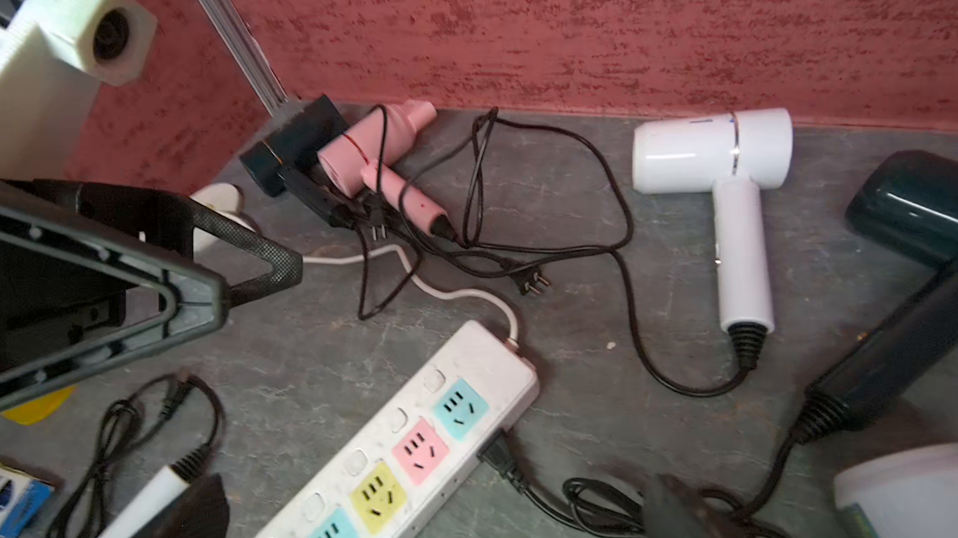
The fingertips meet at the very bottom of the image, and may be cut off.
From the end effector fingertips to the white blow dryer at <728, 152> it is 16 in.
